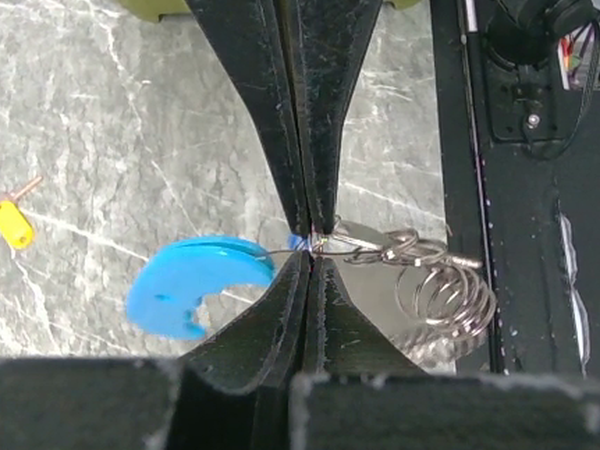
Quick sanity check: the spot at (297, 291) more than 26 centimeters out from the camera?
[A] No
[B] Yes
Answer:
[A]
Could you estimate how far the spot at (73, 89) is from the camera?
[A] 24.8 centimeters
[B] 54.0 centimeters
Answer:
[B]
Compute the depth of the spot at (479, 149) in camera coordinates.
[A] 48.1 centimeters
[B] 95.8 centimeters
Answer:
[A]
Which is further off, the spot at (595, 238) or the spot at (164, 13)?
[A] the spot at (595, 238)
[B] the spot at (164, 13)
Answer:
[B]
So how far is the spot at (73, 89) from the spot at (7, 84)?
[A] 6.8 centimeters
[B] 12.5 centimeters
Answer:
[A]
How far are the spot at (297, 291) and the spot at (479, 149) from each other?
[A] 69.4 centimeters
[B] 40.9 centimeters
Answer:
[B]
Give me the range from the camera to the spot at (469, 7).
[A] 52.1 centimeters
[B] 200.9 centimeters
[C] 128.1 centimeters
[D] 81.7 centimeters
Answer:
[A]
